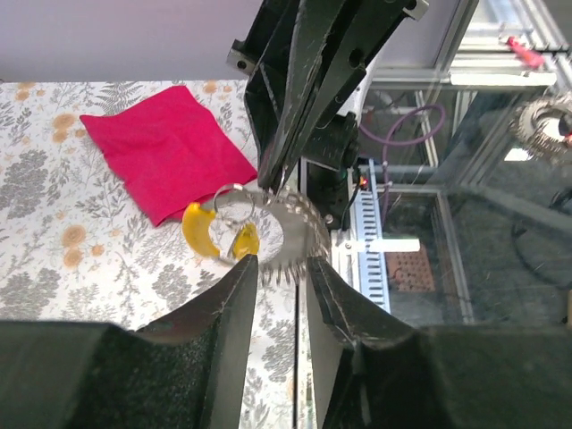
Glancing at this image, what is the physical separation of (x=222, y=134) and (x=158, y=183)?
5.99 inches

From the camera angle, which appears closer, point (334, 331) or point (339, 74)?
point (334, 331)

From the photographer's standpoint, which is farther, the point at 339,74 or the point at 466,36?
the point at 466,36

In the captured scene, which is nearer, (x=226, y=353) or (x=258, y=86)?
(x=226, y=353)

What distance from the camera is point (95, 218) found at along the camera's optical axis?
1.903 ft

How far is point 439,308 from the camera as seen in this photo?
1.614 feet

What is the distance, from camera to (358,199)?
0.58m

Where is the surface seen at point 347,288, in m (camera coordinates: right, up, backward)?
(0.017, -0.021, -0.103)

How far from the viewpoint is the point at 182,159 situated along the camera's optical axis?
0.60 m

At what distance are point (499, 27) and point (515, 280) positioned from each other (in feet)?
2.11

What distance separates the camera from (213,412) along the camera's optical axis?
6.9 cm

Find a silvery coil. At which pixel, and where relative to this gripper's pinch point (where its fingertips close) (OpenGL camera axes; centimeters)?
(285, 234), offset (0.2, 1.0, -3.3)

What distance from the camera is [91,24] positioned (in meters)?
0.69

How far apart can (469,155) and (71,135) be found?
76.0cm

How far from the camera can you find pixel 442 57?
723 millimetres

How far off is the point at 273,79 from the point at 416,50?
2.146ft

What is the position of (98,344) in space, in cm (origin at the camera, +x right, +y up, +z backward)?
(-1.8, -1.2, -3.2)

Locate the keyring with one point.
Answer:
[235,202]

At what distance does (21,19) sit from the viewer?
691mm
